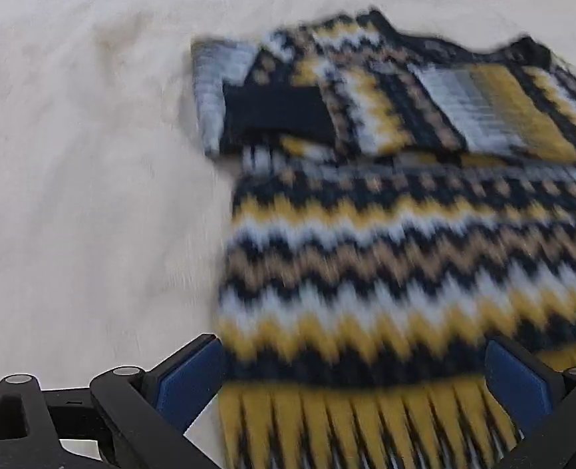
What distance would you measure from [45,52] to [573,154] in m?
0.407

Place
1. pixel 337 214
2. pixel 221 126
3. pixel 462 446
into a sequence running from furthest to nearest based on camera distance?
pixel 221 126 > pixel 337 214 > pixel 462 446

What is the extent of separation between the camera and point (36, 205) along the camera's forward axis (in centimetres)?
23.8

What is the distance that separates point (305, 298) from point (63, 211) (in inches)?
5.23

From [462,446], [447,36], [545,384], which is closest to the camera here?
[545,384]

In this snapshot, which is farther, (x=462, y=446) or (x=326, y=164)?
(x=326, y=164)

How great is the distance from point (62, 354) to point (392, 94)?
0.257m

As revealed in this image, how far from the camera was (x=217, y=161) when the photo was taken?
0.271 metres

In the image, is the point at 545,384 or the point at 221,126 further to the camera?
the point at 221,126

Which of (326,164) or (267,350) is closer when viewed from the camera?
(267,350)

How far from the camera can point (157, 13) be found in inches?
16.42

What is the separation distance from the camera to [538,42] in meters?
0.415

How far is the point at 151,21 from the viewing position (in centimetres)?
40.7

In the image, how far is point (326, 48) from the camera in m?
0.381

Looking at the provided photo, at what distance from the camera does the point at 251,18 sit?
416 mm

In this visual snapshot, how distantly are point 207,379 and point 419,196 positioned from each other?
6.48 inches

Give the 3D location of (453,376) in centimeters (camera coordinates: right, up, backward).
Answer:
(6.5, -5.7, -18.3)

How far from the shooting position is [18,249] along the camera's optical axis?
217mm

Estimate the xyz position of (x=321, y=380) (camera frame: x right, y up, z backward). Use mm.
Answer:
(12, -55, -181)

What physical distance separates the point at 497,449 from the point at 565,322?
0.071 m

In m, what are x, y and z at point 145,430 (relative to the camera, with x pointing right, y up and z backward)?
(-0.025, -0.033, -0.077)

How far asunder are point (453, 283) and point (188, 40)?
0.970 feet

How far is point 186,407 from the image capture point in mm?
113
